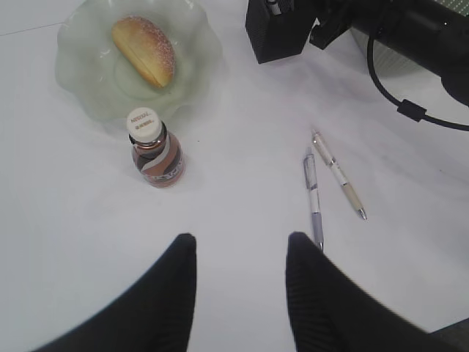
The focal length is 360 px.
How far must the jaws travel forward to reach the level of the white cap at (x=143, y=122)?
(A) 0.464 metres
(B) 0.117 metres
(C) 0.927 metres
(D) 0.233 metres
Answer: D
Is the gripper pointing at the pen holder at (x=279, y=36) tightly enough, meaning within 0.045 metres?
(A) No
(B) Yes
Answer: A
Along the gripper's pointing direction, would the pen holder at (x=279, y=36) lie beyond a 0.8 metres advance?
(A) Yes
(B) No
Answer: B
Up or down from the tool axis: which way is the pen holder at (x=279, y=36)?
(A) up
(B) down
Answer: A
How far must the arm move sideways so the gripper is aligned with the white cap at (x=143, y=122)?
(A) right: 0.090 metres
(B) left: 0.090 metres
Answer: B
